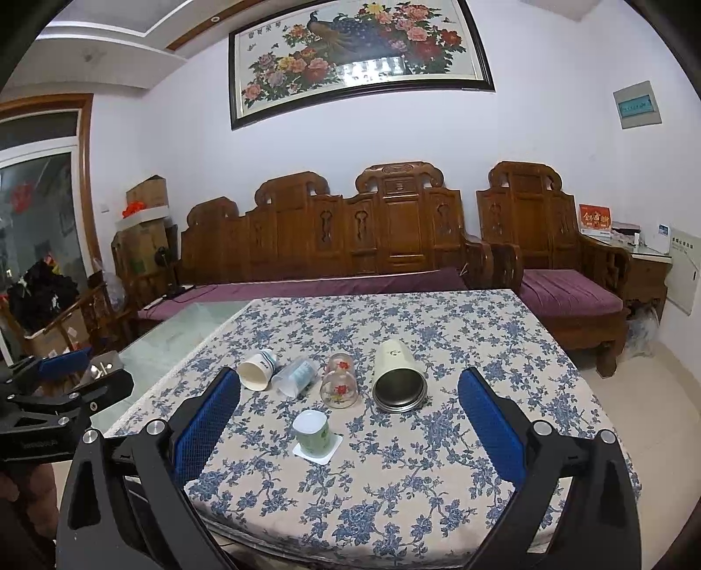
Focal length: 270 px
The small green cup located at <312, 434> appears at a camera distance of 33 cm.
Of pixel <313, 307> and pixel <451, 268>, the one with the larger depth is pixel <451, 268>.
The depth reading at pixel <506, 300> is 77 cm.
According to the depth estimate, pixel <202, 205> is 185 cm from the camera.
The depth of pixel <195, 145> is 171 cm.
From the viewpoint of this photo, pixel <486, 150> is 131 cm away.
